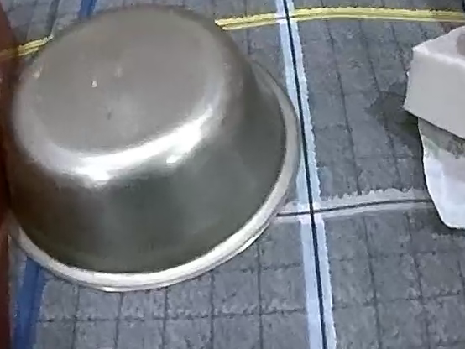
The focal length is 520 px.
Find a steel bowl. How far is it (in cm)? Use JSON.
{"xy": [151, 143], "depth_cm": 16.3}
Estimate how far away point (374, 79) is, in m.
0.22
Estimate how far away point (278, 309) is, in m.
0.17
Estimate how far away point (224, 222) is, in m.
0.18
